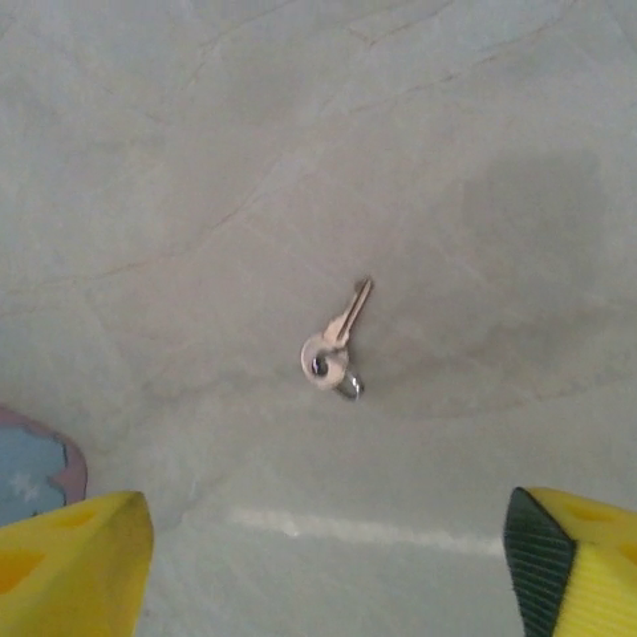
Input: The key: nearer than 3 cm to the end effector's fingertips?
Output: No.
